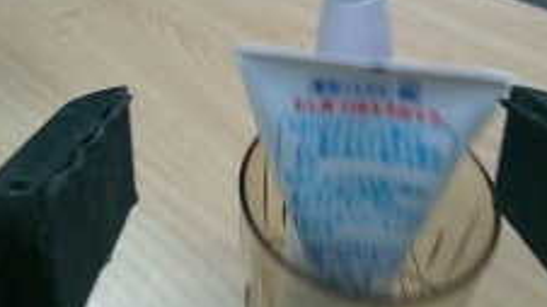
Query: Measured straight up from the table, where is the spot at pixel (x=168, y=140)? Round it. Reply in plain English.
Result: Measured up from the table, the spot at pixel (x=168, y=140) is at 0 cm.
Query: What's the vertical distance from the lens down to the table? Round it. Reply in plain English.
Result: The camera is 22 cm above the table.
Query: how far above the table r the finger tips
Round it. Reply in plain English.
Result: The fingertips are 15 cm off the table.
